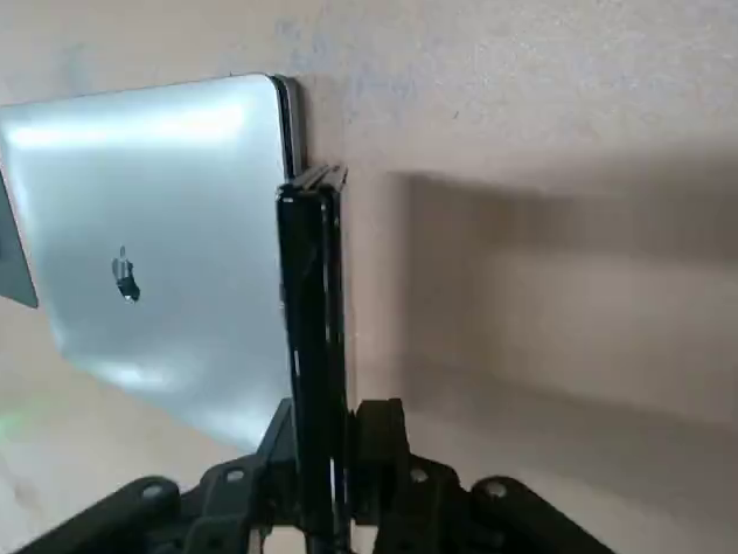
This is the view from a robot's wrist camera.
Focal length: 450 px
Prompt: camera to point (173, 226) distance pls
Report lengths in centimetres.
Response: 24.9

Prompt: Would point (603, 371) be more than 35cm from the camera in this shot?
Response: no

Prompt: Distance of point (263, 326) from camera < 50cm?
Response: yes

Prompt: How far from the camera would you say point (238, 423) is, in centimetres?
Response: 27.0

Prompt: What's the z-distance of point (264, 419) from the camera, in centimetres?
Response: 25.3

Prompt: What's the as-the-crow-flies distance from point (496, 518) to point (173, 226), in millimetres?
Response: 221

